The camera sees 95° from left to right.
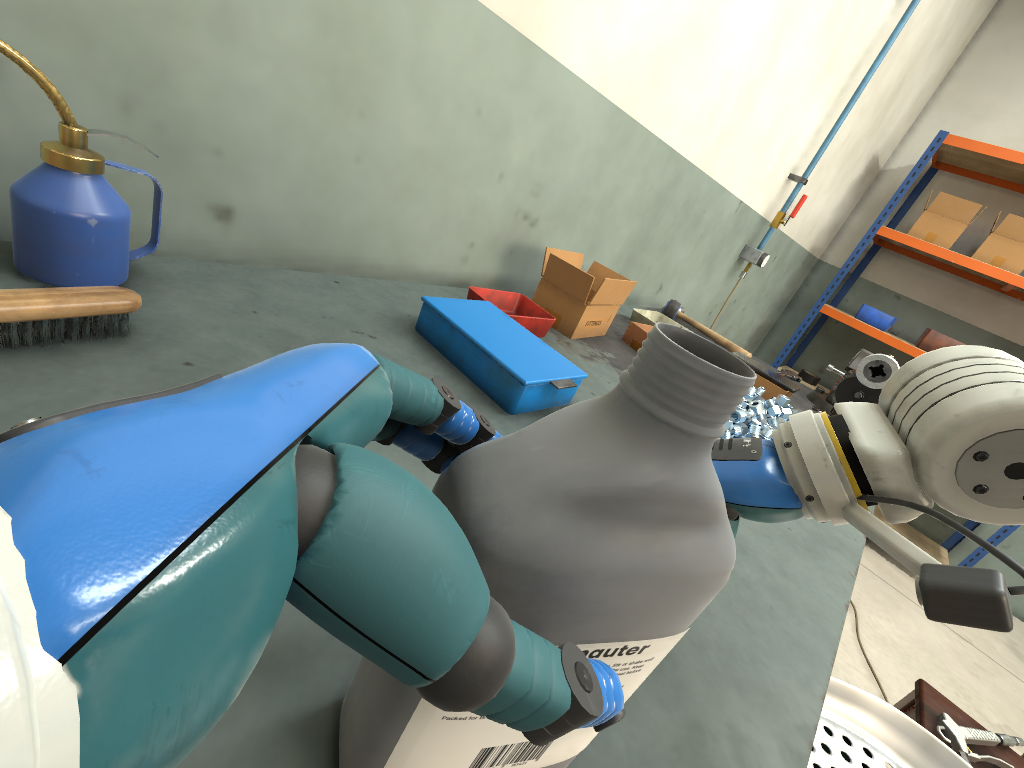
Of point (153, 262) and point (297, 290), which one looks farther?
point (297, 290)

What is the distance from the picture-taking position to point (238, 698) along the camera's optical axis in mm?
211

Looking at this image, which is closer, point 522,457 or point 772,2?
point 522,457

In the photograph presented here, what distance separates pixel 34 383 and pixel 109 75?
0.333 m

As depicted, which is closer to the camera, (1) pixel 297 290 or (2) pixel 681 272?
(1) pixel 297 290

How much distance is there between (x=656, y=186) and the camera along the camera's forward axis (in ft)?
3.928

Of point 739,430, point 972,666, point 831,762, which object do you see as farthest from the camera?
point 972,666

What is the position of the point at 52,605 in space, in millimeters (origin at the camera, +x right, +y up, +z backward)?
(-43, -21, -44)

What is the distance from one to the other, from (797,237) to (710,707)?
2.515 metres

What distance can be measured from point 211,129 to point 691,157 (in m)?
1.115

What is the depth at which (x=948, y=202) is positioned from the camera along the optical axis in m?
2.167

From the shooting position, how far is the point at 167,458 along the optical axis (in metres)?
0.060

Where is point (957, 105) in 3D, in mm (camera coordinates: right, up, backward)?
(2263, 1415, -2394)

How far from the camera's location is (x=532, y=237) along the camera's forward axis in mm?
991

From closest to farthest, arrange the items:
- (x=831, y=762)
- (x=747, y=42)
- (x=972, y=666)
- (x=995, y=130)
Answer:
(x=831, y=762) < (x=747, y=42) < (x=972, y=666) < (x=995, y=130)

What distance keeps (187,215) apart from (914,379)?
0.701 m

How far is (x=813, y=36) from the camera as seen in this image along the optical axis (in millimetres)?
1301

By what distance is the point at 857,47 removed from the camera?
1528 mm

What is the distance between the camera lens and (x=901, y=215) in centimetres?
256.2

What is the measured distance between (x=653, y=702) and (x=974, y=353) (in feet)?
0.869

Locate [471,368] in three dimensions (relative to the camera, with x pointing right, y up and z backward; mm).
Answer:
(-48, 18, -562)

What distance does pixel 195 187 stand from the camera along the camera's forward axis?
54.8cm

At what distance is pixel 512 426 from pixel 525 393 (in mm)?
39
